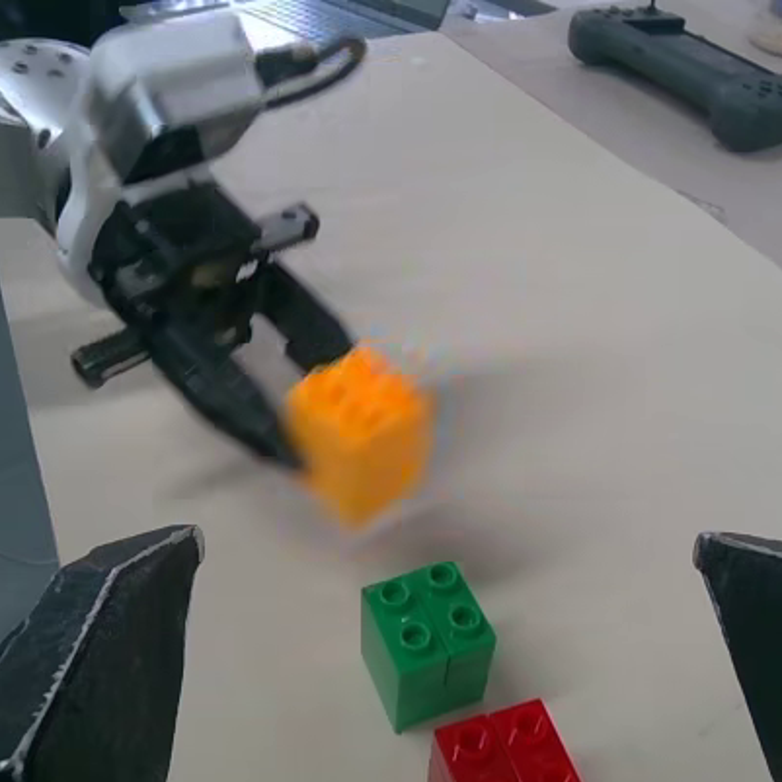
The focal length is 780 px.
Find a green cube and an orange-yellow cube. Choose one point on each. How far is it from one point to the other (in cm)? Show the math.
Green cube: at (430, 640), depth: about 21.5 cm
Orange-yellow cube: at (357, 433), depth: about 22.3 cm
Offset in the image plane: about 6.1 cm
Depth offset = 22.3 - 21.5 = 0.8 cm
Distance = sqrt(offset in the image plane^2 + depth offset^2) = sqrt(6.1^2 + 0.8^2) = 6.2 cm
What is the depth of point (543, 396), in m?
0.336
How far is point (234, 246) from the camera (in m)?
0.263
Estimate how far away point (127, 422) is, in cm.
32.0
